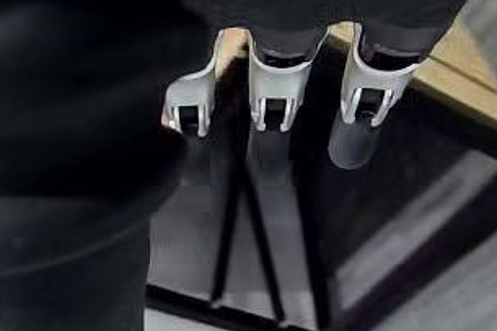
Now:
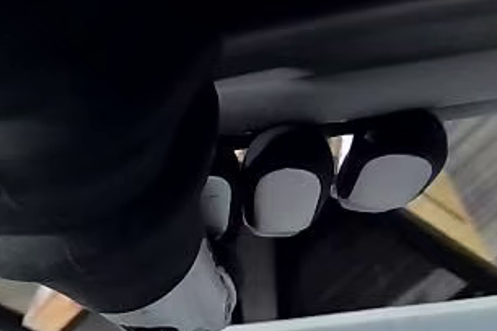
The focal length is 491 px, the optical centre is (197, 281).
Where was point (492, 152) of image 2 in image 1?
out of view
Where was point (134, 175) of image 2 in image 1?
on the gripper
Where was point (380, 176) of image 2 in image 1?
moved
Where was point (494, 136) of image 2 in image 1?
out of view
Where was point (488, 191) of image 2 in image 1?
out of view
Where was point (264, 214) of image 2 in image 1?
moved
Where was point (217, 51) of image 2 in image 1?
on the gripper
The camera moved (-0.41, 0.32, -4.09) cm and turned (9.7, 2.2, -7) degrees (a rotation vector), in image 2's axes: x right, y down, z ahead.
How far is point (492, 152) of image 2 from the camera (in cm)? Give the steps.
In image 1: out of view, so can't triangulate
Depth ≈ 106.3 cm
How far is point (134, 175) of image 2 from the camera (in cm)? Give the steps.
In image 1: it moves with the camera, so can't triangulate
Depth ≈ 6.1 cm
